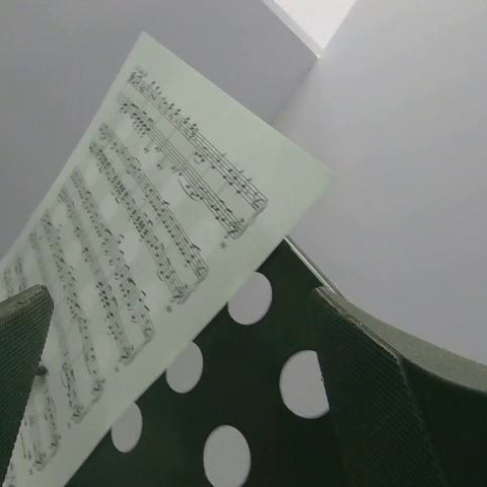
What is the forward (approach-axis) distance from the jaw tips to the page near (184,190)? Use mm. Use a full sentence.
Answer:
Measured along the approach axis, the fingertips are short of the page near (184,190) by 87 mm.
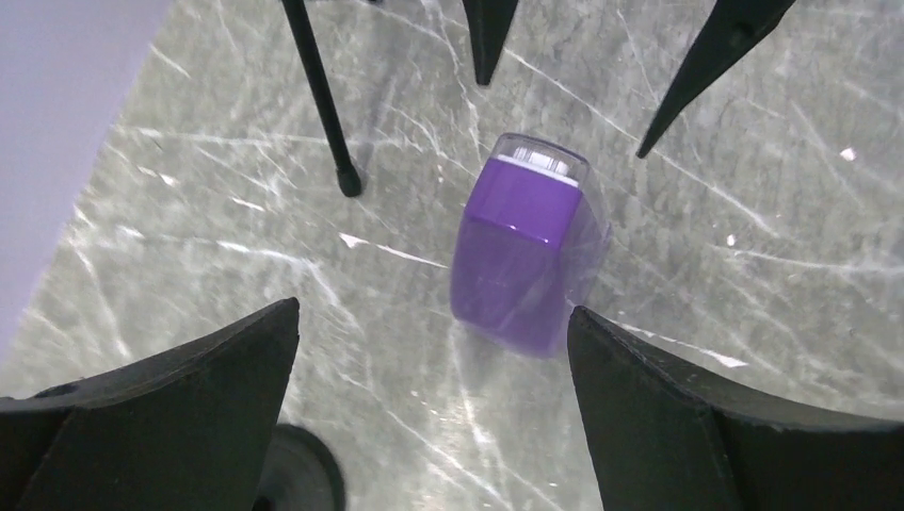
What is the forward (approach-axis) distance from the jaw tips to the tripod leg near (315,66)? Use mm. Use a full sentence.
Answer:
Measured along the approach axis, the fingertips are short of the tripod leg near (315,66) by 216 mm.
